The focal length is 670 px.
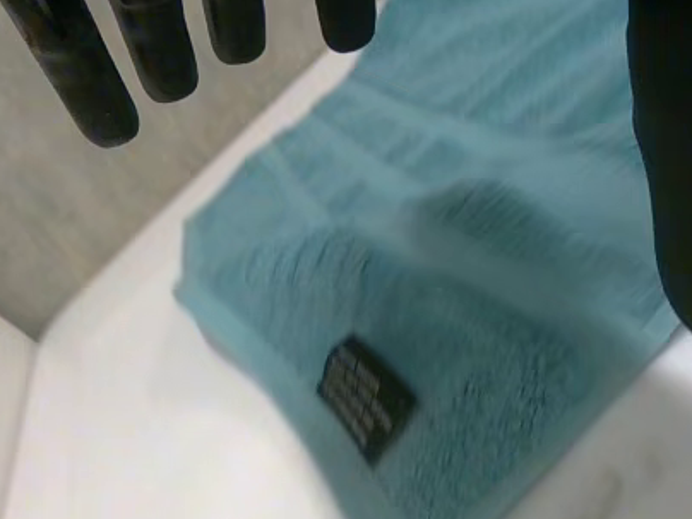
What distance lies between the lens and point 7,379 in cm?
55.4

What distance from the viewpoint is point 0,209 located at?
628 millimetres

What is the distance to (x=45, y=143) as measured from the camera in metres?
0.622

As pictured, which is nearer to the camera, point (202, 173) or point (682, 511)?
point (682, 511)

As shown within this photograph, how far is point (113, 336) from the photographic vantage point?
49.0cm

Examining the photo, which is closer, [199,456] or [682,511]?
[682,511]

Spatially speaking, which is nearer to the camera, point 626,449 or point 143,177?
point 626,449

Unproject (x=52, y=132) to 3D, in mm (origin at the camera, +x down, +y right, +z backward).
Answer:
(-117, -270, -621)

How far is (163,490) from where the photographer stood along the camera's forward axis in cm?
29.7

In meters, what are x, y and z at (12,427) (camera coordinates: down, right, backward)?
(0.126, -0.249, -0.503)

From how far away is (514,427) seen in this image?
182 mm

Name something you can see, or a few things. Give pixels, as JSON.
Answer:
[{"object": "black label", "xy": [367, 399]}]

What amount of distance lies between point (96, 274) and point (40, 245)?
0.193 ft

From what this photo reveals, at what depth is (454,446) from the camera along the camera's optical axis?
19.3 centimetres

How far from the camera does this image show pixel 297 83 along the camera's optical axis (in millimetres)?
664

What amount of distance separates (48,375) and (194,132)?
0.263 m

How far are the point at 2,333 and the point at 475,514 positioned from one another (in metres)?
0.561

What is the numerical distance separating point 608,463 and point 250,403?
171mm
